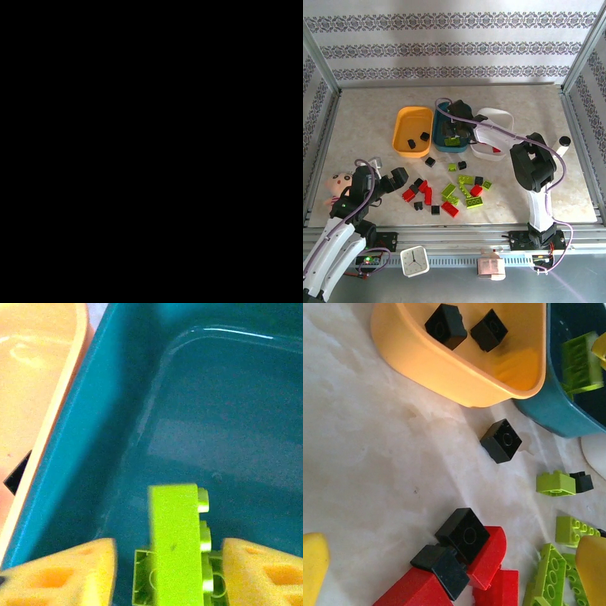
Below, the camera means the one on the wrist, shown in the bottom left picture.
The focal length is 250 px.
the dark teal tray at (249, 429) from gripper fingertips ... 109 millimetres
